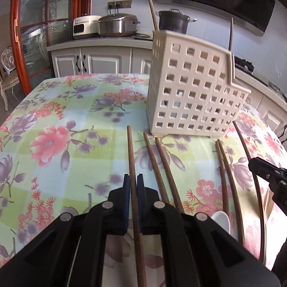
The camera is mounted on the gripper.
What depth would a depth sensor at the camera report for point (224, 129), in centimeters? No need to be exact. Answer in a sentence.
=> Along the camera's viewing axis, point (224, 129) is 21 cm out.
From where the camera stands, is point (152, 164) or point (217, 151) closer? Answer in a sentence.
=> Point (152, 164) and point (217, 151) differ in depth, and the closer of them is point (152, 164).
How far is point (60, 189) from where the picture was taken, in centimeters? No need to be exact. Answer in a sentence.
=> In camera coordinates, point (60, 189) has a depth of 13 cm.
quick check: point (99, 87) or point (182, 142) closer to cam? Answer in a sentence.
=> Weighing point (99, 87) against point (182, 142) for camera distance, the nearer is point (182, 142).
